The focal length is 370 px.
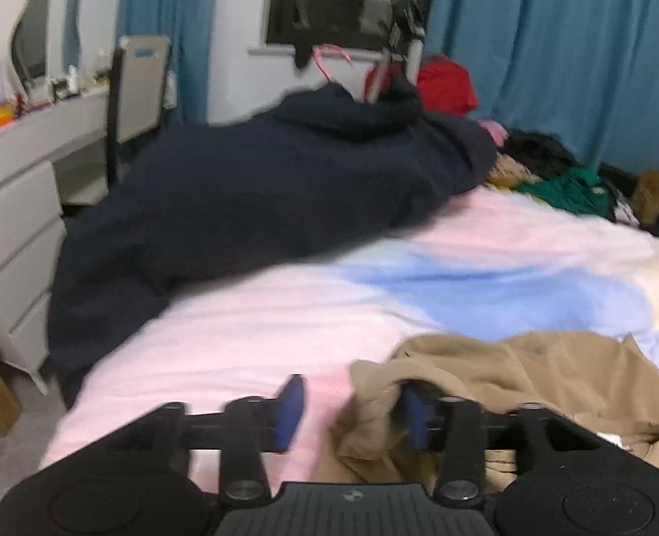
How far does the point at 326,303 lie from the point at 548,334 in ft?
0.638

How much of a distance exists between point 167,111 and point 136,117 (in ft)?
1.868

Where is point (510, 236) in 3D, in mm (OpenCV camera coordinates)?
(271, -51, 500)

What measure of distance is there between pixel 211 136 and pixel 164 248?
111 mm

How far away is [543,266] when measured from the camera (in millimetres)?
414

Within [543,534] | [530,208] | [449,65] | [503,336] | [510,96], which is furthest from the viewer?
[510,96]

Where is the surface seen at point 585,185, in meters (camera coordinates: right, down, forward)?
(1.009, -0.347, 1.159)

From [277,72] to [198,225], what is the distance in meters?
1.624

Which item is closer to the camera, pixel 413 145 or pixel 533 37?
pixel 413 145

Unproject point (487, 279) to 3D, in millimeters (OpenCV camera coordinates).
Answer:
(178, 12, 385)

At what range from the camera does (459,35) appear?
1268 mm

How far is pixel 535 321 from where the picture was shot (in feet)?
1.064

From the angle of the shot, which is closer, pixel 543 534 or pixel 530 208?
pixel 543 534

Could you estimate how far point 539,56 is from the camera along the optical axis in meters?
1.266

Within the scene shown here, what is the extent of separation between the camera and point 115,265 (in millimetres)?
291

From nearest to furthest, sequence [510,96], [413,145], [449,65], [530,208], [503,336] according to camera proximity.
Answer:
1. [503,336]
2. [413,145]
3. [530,208]
4. [449,65]
5. [510,96]

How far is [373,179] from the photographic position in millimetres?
376

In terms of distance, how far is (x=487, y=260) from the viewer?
0.424m

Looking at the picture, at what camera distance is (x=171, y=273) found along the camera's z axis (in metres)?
0.317

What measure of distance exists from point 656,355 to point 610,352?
169 millimetres

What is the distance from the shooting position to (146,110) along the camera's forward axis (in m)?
1.154

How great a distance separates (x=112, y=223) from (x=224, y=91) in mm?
1699

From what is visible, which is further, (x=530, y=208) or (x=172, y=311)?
(x=530, y=208)
